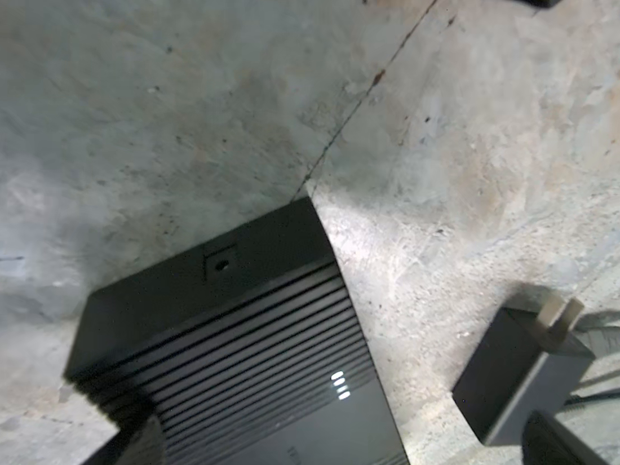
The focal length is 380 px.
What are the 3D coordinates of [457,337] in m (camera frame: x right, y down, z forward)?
(0.064, 0.042, 0.161)

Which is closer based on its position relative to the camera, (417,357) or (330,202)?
(330,202)

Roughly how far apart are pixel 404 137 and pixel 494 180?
0.132 feet

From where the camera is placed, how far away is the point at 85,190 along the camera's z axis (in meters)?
0.10

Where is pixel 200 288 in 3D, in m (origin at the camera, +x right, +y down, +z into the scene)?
(-0.026, 0.013, 0.096)

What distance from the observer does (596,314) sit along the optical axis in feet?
0.59

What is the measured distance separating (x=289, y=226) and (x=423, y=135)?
0.05 metres

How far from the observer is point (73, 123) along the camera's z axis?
0.09 meters

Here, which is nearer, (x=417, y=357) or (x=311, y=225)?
(x=311, y=225)

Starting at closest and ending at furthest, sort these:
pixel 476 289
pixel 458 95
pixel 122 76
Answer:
pixel 122 76 → pixel 458 95 → pixel 476 289

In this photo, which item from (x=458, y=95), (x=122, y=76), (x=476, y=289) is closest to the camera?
(x=122, y=76)

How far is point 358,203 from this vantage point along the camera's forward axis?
11.9cm

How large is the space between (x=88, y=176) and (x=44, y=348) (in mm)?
51

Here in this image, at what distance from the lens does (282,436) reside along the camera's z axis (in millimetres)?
119

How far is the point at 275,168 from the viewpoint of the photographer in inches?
4.24

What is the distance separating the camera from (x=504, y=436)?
157 millimetres

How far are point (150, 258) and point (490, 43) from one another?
11.3 centimetres

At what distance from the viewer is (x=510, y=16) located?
10.2 cm

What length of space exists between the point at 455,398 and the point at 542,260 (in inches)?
2.75

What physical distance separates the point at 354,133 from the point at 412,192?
1.14 inches

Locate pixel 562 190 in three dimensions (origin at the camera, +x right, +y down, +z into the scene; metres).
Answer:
(0.097, -0.015, 0.137)

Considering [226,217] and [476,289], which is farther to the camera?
[476,289]

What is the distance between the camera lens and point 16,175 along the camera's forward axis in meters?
0.09
